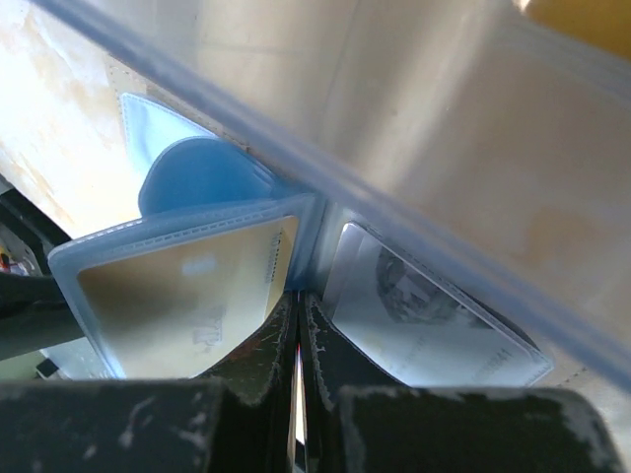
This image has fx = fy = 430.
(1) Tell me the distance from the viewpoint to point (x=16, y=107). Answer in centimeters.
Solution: 20.9 cm
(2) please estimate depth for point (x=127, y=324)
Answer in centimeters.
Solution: 11.3 cm
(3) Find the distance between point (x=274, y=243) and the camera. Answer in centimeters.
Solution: 12.2 cm
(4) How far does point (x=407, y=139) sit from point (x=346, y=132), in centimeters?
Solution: 1.6 cm
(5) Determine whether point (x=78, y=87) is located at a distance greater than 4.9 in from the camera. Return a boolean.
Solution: true
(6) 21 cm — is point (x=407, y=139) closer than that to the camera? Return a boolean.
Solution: true
